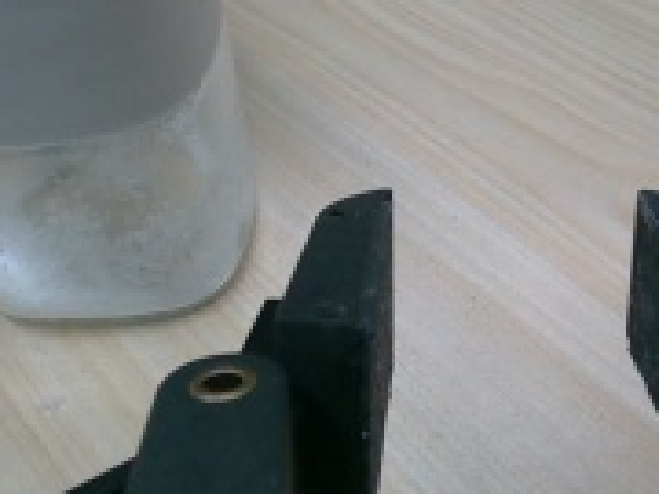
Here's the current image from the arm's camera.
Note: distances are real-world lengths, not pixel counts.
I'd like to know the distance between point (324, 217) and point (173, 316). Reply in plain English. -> The real-world distance between point (324, 217) and point (173, 316) is approximately 5.2 inches.
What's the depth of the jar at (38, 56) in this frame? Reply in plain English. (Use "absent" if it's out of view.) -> The z-distance from the camera to the jar at (38, 56) is 6.1 inches.
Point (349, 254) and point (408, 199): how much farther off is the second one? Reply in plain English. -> With point (349, 254) set to zero depth, point (408, 199) sits at 6.2 inches.
